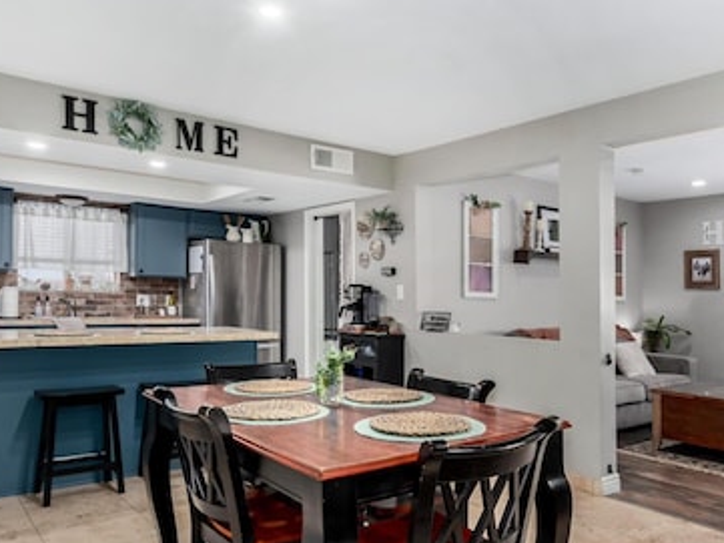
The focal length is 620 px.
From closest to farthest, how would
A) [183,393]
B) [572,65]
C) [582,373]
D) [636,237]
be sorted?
[183,393]
[572,65]
[582,373]
[636,237]

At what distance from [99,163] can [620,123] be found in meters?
3.58

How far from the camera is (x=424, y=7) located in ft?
8.58

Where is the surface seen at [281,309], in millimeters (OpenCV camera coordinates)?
(-861, 428, 6986)

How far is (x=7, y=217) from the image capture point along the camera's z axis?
5853 millimetres

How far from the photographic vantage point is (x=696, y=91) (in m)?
3.30

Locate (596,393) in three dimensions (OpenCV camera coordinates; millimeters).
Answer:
(1482, 769, 3747)

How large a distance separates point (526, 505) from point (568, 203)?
2665mm

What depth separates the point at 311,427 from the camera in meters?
2.00

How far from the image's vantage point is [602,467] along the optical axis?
373 cm

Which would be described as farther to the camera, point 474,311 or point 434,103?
point 474,311

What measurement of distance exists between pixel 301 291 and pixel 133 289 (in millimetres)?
1780

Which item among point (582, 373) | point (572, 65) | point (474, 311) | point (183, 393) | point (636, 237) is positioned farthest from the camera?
point (636, 237)

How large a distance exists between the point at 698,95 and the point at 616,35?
84cm

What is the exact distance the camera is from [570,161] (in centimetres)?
398

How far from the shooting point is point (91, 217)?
257 inches

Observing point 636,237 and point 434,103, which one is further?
point 636,237

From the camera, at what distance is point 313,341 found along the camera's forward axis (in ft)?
21.9

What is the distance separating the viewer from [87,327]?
19.7 feet

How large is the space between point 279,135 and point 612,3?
2783 mm

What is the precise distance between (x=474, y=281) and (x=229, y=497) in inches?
160

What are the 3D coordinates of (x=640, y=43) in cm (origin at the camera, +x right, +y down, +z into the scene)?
(135, -110, 289)

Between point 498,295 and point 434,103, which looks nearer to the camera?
point 434,103
